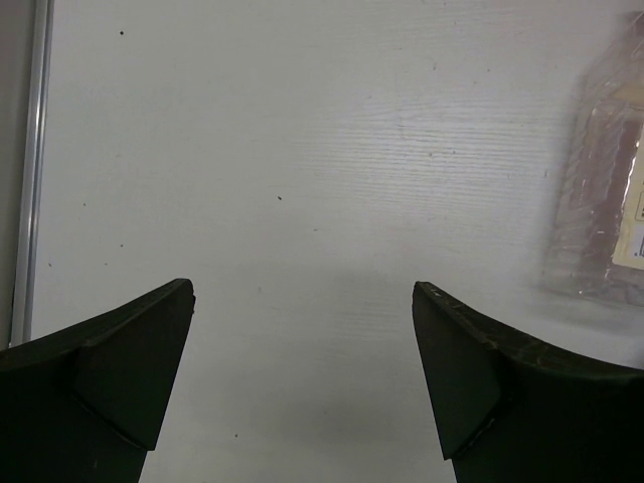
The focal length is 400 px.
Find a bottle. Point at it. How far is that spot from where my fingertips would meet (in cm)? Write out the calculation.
Where the fingertips would meet: pixel (300, 289), depth ≈ 14.9 cm
Bottle: pixel (596, 256), depth ≈ 30.1 cm
Forward = object depth − fingertip depth = 30.1 − 14.9 = 15.2 cm
Right of the fingertips ≈ 22.2 cm
Down from the fingertips ≈ -0.8 cm
Total distance = √(forward² + right² + down²) = √(15.2² + 22.2² + (-0.8)²) = 26.9 cm
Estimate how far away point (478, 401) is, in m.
0.09
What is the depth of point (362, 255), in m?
0.34
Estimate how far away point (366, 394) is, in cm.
33.8
